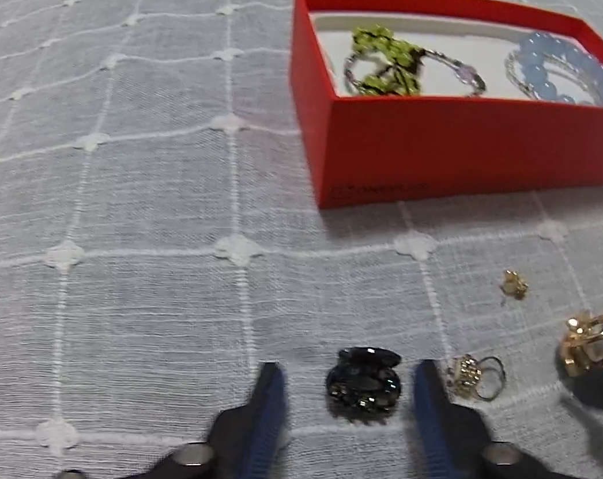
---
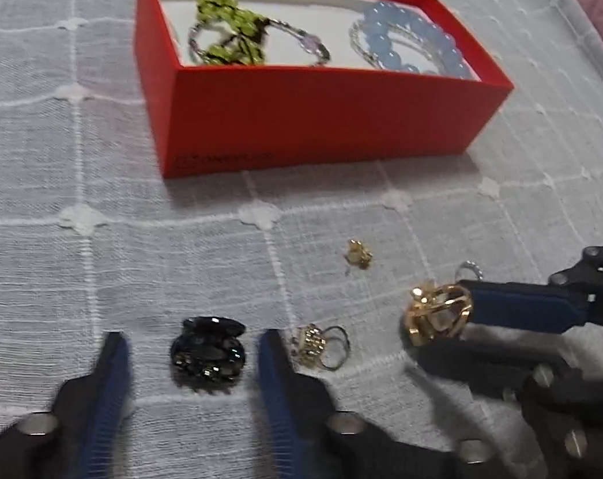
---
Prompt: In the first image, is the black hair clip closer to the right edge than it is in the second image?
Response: Yes

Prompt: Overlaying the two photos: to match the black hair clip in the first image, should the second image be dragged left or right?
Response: Right

